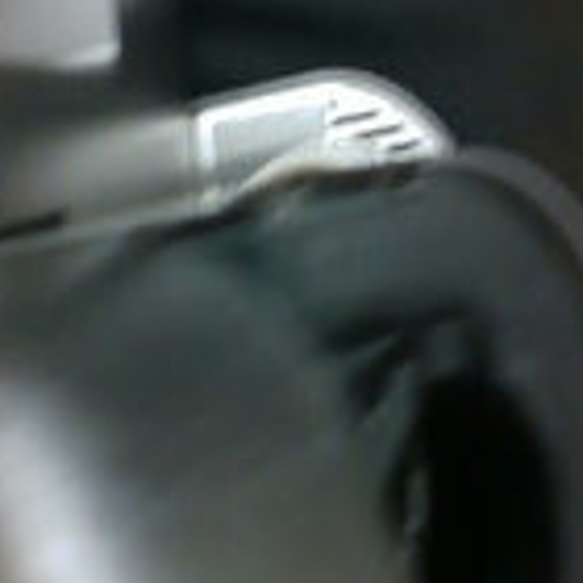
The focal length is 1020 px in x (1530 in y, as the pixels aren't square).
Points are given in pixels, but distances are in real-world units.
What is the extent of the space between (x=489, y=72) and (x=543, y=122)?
28 millimetres

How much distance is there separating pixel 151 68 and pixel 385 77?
0.396 feet

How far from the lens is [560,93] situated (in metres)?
0.459

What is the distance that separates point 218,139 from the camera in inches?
17.94

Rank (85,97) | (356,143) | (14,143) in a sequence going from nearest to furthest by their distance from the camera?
(14,143) < (85,97) < (356,143)

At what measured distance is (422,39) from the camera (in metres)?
0.464

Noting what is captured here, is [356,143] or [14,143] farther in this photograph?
[356,143]

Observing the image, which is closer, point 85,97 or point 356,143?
point 85,97

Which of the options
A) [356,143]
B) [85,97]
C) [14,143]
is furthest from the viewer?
[356,143]

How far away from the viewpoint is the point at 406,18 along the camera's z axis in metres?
0.464

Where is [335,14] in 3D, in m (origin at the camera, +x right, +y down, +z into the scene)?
(0.020, -0.084, 0.467)

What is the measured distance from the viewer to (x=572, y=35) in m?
0.457

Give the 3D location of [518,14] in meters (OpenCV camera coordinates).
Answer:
(0.100, -0.082, 0.459)

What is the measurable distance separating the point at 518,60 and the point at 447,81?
0.031 m

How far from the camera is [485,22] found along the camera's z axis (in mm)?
461

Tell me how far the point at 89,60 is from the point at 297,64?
0.476 feet

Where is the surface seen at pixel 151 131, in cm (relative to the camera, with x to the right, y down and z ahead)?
(-5.3, -4.1, 38.9)

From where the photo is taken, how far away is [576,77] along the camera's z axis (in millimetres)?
458

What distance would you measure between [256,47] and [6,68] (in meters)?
0.231

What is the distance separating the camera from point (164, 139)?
408 millimetres

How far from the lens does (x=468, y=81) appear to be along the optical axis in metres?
0.463

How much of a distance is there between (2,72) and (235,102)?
0.705 feet
